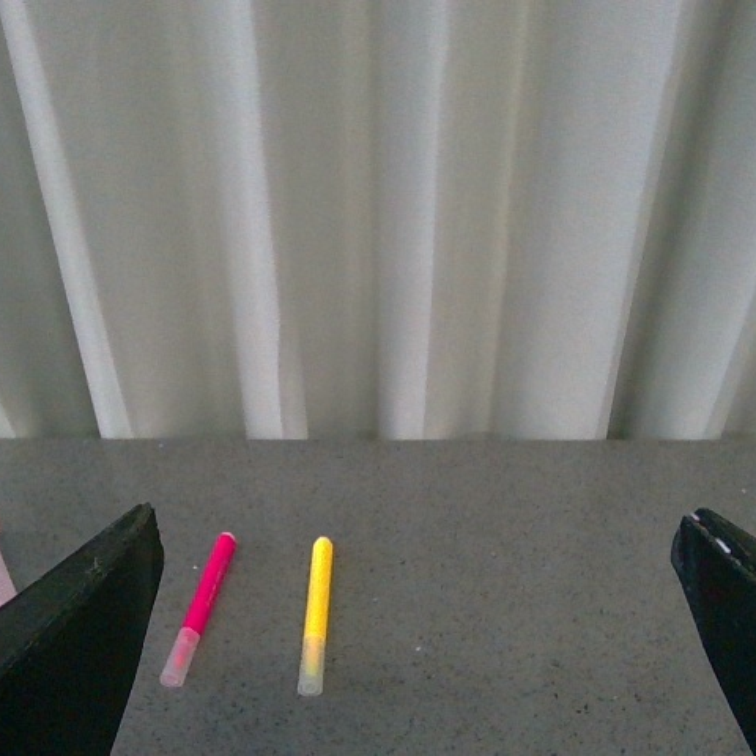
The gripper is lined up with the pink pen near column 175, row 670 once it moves thirteen centimetres left and thirty centimetres down.
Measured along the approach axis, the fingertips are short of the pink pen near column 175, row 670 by eighteen centimetres.
